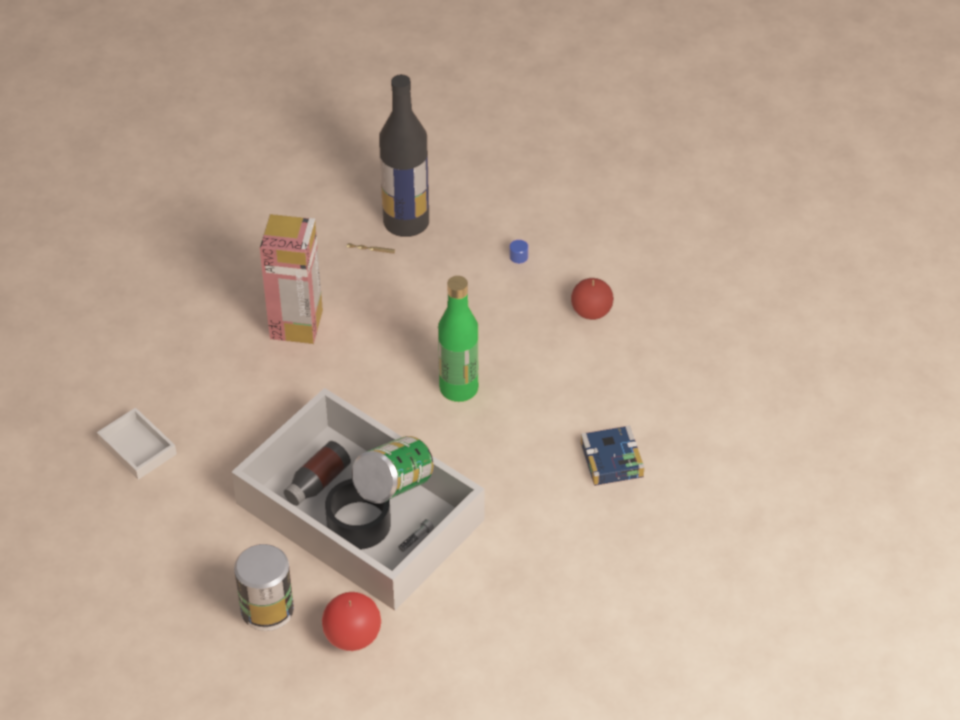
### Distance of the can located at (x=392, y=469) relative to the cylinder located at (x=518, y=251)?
Straight line: 1.9 feet.

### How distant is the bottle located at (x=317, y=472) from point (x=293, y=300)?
Looks like 1.0 feet.

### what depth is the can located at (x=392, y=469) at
9.6 feet.

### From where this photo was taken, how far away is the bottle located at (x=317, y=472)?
Depth: 10.0 feet.

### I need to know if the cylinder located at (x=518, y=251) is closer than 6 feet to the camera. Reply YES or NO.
NO

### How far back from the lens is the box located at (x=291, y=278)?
Around 10.4 feet.

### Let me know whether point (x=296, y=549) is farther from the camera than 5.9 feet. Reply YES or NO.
YES

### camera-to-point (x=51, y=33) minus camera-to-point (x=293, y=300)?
Point (x=51, y=33) is 1.8 feet farther back.

